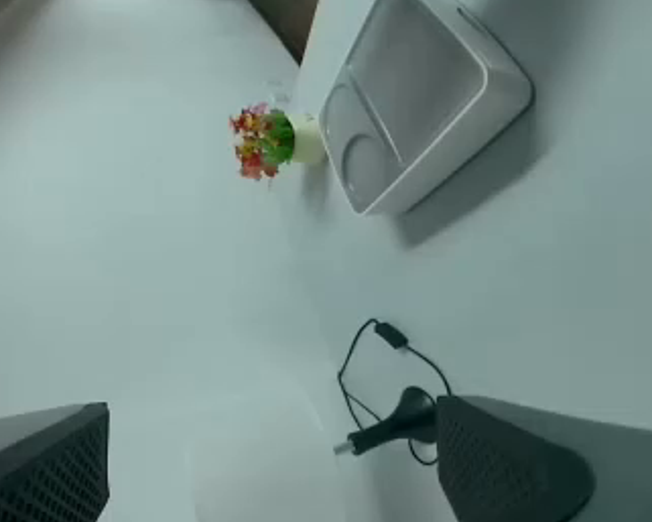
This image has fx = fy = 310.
If I'm looking through this camera, how far away is the tray at column 488, row 82? (Unit: inches) Digits only. -> 9.0
How much is the distance from the tray at column 488, row 82 to the spot at pixel column 305, row 218? (Unit: inches) Digits only. -> 23.2
Give me the depth of the spot at pixel column 222, row 1. (Unit: inches) Digits only. -> 94.4
Is the spot at pixel column 122, row 35 or is the spot at pixel column 163, row 126 the farther one from the camera? -> spot at pixel column 122, row 35
What is the depth value of the spot at pixel column 263, row 441? (Unit: inches) Digits only. -> 13.1
